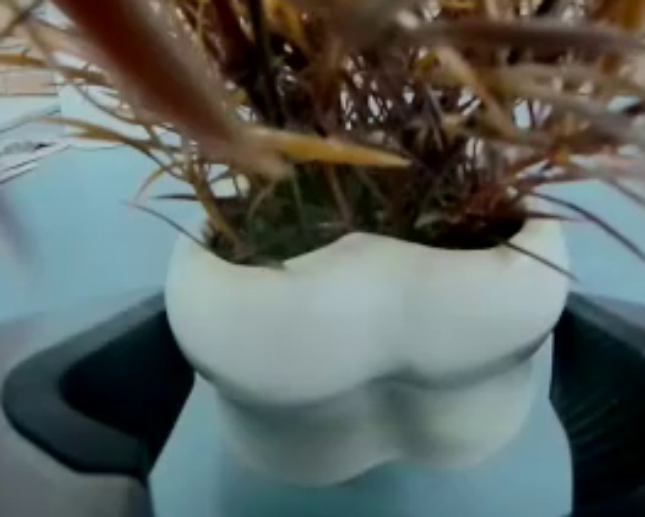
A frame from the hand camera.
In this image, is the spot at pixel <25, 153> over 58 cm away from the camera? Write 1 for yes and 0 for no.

0

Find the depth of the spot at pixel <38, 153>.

approximately 35.2 cm

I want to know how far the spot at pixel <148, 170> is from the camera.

approximately 30.3 cm

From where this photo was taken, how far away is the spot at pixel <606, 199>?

approximately 19.3 cm

